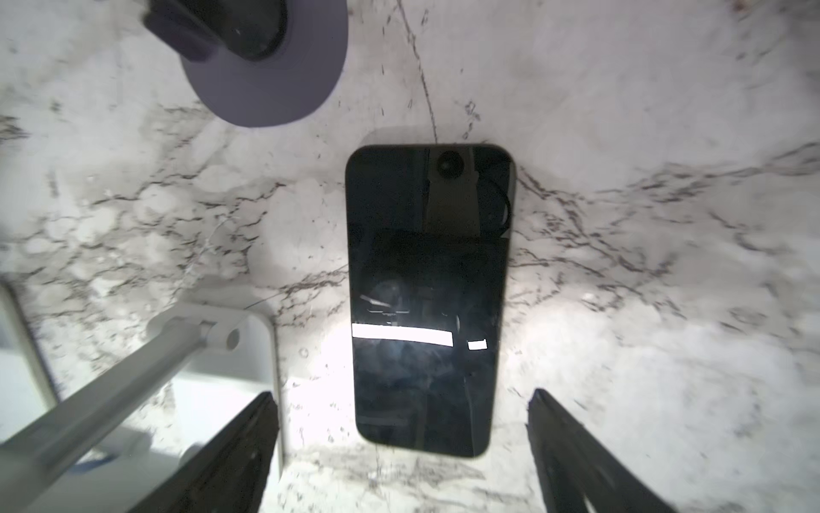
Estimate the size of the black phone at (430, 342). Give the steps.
Real size ≈ 14.3 cm
Opposite edges: (430, 145), (430, 451)
Apparent size = 451 − 145 = 306 px
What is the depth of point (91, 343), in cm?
18.4
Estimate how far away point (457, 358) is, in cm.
13.5
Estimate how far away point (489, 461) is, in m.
0.16
